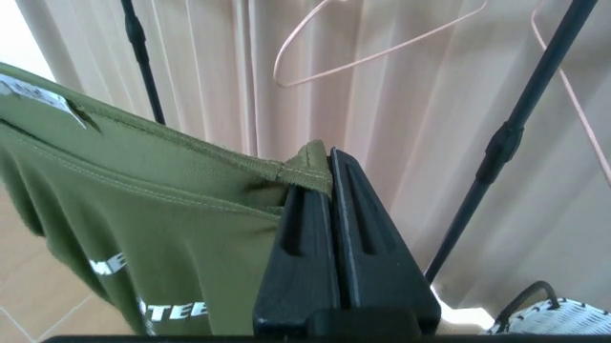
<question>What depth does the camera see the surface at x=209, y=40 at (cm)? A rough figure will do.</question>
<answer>81 cm</answer>
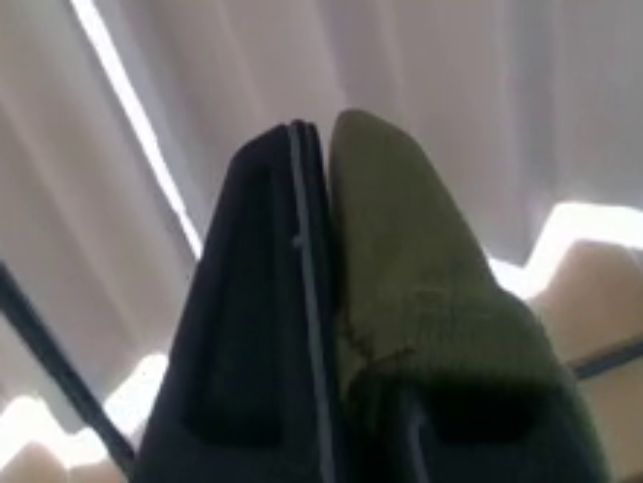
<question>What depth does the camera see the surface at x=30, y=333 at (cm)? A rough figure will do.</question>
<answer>66 cm</answer>
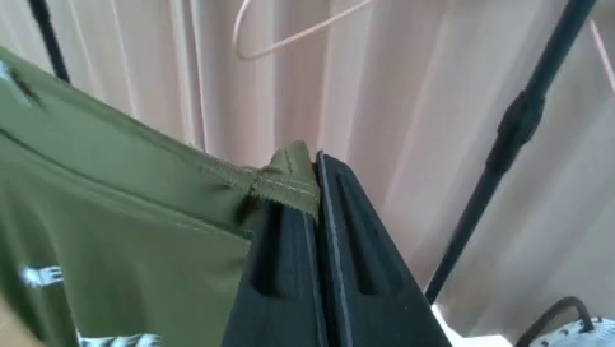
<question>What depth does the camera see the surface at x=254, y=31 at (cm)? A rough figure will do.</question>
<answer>76 cm</answer>
